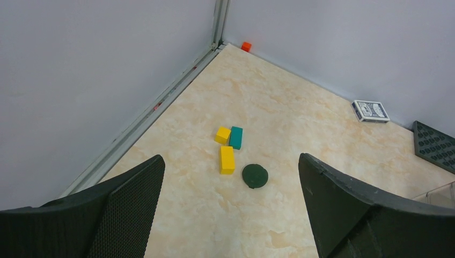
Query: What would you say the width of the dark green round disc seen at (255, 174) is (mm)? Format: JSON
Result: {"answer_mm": 52}
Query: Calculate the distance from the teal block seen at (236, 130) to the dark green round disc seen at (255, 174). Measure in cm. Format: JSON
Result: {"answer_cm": 10.7}
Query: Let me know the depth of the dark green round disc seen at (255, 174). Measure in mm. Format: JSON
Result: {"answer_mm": 464}
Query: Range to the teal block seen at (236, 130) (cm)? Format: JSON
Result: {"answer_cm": 51.2}
